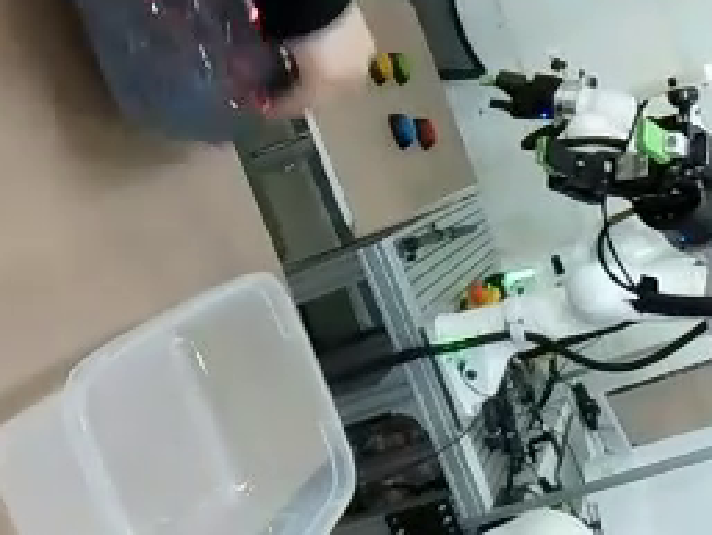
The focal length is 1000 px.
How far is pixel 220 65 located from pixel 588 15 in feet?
7.788

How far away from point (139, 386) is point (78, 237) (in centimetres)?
13.0

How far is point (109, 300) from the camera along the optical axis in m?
0.795

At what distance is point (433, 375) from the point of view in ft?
6.528

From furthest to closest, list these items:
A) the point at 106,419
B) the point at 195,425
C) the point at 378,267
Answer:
the point at 378,267 → the point at 195,425 → the point at 106,419

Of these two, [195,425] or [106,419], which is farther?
[195,425]

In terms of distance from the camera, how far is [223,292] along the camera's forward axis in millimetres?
906

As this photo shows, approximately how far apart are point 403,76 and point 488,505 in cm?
100.9

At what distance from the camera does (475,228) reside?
2.537 m

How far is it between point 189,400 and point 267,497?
13.0cm

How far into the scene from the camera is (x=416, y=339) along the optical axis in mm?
1952

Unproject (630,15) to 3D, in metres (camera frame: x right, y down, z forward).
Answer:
(0.822, -0.788, 2.941)

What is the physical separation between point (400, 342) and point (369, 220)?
25.1 centimetres

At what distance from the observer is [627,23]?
9.682ft

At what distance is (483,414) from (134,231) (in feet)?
4.483

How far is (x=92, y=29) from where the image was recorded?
2.636 feet

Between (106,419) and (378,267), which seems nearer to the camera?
(106,419)

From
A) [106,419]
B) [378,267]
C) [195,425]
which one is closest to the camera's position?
[106,419]

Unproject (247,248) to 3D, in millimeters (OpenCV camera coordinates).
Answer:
(-113, -22, 1054)

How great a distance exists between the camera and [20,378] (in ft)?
2.185

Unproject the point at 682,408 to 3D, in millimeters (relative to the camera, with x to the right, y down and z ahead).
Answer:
(792, 330, 2329)

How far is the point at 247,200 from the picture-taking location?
109.3 centimetres
